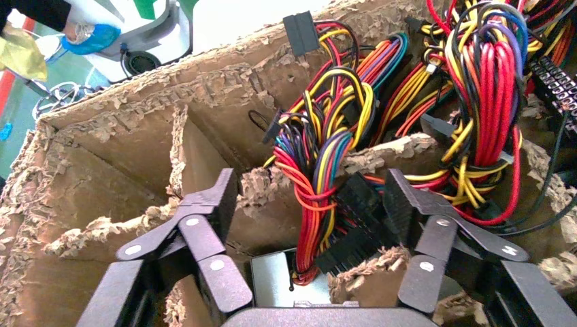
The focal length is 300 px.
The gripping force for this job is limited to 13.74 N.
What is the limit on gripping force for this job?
13.74 N
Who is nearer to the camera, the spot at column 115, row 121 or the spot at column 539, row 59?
the spot at column 539, row 59
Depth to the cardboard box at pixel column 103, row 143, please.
230 millimeters
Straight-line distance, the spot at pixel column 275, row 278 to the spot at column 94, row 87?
2108 millimeters
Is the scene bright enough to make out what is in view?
Yes, the scene is lit well enough to see things clearly.
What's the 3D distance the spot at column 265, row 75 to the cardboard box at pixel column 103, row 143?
138 millimeters
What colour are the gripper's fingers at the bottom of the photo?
The gripper's fingers are dark grey or black.
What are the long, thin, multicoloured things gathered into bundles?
They are bundles of electrical cables.
